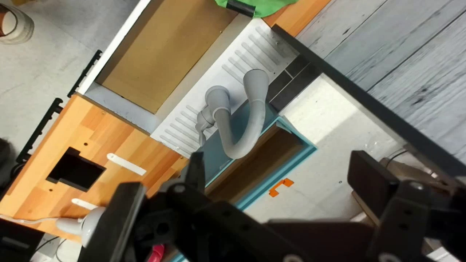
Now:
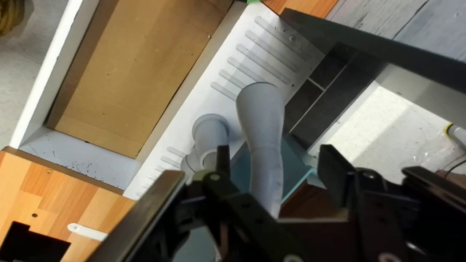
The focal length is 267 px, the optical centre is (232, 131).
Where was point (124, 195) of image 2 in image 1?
[151, 136]
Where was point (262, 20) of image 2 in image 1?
[260, 29]
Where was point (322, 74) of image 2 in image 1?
[293, 68]
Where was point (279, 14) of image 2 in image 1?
[271, 27]
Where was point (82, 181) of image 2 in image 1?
[124, 122]
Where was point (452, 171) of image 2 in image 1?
[394, 159]
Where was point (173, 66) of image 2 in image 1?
[193, 49]
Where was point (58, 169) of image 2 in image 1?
[109, 112]
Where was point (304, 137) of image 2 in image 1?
[277, 106]
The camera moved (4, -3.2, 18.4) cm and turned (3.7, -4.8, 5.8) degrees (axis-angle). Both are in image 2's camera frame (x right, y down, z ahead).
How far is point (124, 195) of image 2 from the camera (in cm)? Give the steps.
Match in image 1: (151, 136)
Lens distortion: small
Corrected for the turn = (151, 136) rotated by (-3.7, 4.8, -5.8) degrees = (176, 160)
Shift in x = 176 − 124 = 52 px
Pixels from centre = 176 − 232 = -56 px
Depth = (focal length × move right − pixels from centre × move ahead) ÷ shift = (267 × 4 − (-56) × 18.4) ÷ 52 = (1068 − (-1030.4)) ÷ 52 = 2098.4 ÷ 52 = 40.4 cm
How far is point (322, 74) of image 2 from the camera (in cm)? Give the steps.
Match in image 1: (293, 68)
Lens distortion: small
Corrected for the turn = (293, 68) rotated by (-3.7, 4.8, -5.8) degrees = (310, 78)
Shift in x = 310 − 322 = -12 px
Pixels from centre = 310 − 232 = 78 px
Depth = (focal length × move right − pixels from centre × move ahead) ÷ shift = (267 × 4 − 78 × 18.4) ÷ (-12) = (1068 − 1435.2) ÷ (-12) = -367.2 ÷ (-12) = 30.6 cm
